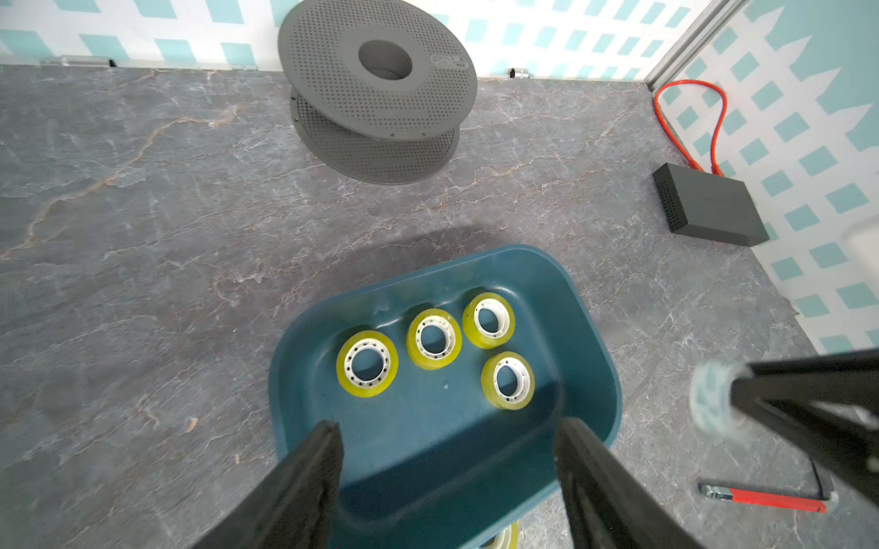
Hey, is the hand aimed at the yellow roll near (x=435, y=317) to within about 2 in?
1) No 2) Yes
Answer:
1
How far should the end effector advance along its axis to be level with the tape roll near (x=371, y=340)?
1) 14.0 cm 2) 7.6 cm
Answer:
1
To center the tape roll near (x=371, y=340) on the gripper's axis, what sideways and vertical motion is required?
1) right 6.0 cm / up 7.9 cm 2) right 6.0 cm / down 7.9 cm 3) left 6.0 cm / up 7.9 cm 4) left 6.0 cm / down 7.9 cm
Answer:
4
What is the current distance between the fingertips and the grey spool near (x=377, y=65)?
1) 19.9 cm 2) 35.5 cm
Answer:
2
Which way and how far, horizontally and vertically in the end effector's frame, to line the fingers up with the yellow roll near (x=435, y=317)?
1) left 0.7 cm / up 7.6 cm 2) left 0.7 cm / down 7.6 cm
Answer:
2
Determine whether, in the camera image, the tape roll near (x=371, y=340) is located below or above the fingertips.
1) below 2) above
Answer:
2
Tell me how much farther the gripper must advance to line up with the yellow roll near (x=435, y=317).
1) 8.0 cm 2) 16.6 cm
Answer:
2
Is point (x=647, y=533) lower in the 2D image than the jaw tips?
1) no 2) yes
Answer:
2
